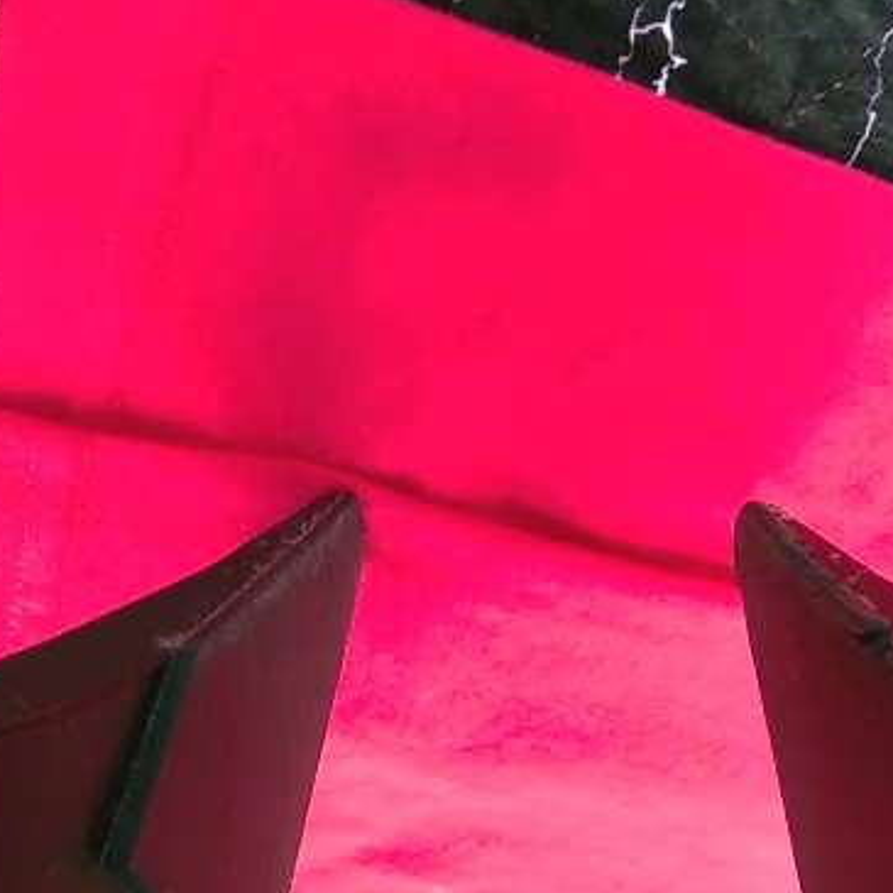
| the red cloth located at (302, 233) along-axis offset from the gripper tips (cm) | 1.8 |
| the red cloth sideways correction (cm; use signs: + is right) | -3.2 |
